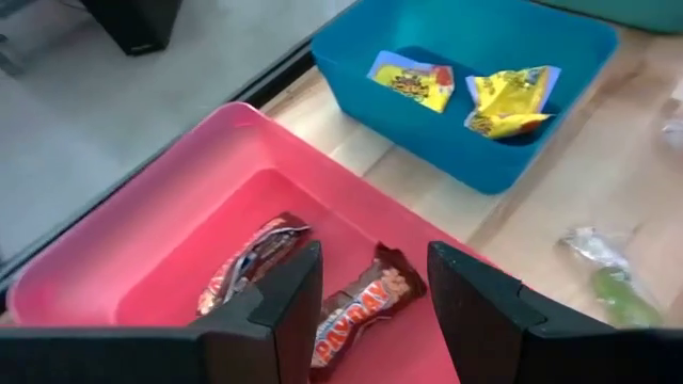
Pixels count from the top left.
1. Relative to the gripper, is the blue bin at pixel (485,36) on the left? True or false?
false
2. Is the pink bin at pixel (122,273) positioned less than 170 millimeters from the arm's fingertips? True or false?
false
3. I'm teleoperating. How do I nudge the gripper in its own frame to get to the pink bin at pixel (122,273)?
17.9 centimeters to the left; 8.9 centimeters down; 12.6 centimeters forward
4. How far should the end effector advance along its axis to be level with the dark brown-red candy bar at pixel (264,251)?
~11.0 centimeters
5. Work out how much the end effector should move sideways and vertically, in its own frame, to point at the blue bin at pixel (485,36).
10.7 centimeters to the right; 8.2 centimeters up
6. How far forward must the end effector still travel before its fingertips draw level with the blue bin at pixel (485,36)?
~21.9 centimeters
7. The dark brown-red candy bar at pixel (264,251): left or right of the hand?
left
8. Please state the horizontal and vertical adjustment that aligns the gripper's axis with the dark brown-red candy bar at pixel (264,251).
6.5 centimeters to the left; 6.0 centimeters down
